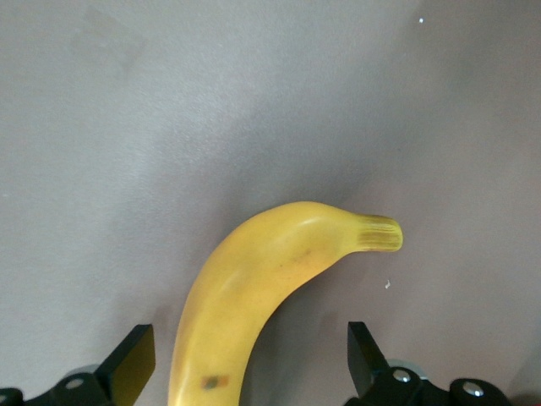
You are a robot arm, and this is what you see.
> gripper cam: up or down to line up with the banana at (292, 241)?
The gripper should go up.
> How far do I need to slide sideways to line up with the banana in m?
Approximately 0.019 m right.
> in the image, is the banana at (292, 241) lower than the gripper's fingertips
No.
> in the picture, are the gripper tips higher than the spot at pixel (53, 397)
Yes.
